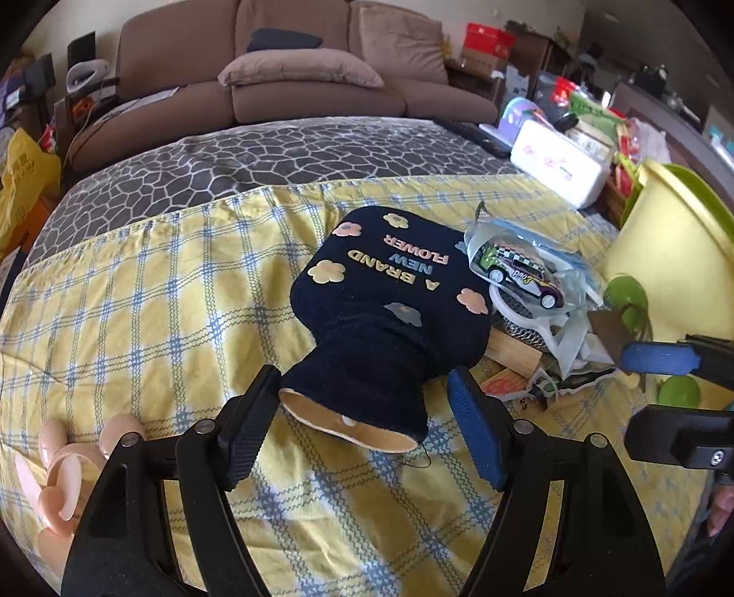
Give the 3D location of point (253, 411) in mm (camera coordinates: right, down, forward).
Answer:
(-36, 37, 81)

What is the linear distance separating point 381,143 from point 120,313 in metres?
0.371

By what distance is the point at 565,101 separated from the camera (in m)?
0.466

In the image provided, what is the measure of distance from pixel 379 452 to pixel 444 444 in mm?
32

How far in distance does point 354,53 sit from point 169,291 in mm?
1565

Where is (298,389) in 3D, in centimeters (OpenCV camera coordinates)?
(-2.4, 3.4, 9.6)

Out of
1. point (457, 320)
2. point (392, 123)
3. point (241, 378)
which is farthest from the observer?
point (392, 123)

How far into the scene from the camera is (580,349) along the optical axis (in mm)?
132

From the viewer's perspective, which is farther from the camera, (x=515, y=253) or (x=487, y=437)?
(x=515, y=253)

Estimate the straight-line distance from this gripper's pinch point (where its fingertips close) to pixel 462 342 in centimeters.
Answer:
5.1

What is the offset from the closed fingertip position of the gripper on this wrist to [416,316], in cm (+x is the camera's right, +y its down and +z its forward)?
(2.6, -2.5, 0.7)

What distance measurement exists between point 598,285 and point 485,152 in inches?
14.37

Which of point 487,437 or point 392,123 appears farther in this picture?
point 392,123

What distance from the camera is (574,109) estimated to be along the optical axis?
45.1 centimetres

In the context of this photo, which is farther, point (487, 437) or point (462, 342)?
point (462, 342)

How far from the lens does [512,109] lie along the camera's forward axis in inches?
19.20

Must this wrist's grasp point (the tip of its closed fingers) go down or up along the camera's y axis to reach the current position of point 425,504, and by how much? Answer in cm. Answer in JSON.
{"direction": "down", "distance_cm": 5.6}

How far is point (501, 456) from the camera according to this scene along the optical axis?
6.2cm

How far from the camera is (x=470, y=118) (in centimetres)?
106.0

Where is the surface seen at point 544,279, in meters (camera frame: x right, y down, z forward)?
(0.110, -0.010, 0.149)

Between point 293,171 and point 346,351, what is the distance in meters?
0.232

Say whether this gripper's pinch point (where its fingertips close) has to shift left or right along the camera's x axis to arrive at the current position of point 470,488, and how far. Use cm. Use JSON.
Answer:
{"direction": "right", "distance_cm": 4.9}

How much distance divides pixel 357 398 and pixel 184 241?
0.574ft

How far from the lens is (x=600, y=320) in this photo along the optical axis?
151mm

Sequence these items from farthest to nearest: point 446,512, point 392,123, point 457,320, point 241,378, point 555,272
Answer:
point 392,123 → point 555,272 → point 457,320 → point 241,378 → point 446,512

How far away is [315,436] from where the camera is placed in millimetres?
112

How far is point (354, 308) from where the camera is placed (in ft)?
0.444
